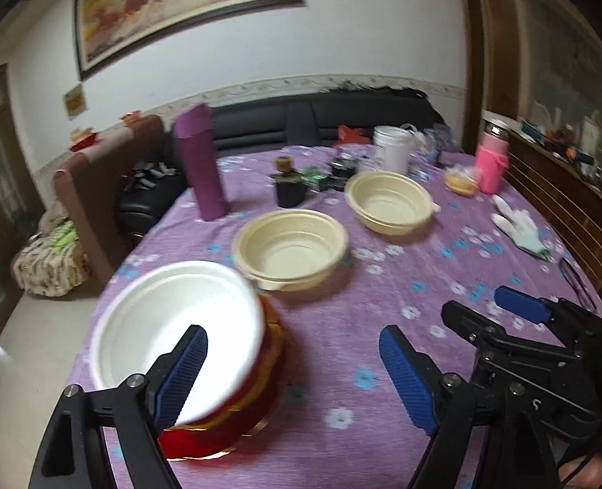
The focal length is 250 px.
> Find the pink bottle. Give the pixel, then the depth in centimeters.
(492,165), 44.4 cm
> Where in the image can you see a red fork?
I'd need a view that shows the red fork, and this one doesn't.
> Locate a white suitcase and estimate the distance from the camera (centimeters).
There isn't a white suitcase in this view.
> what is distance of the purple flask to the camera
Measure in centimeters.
Roughly 39.9 cm.
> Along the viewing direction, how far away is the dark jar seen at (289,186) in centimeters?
Roughly 45.1 cm.
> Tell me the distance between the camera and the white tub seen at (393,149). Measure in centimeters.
Roughly 51.9 cm.
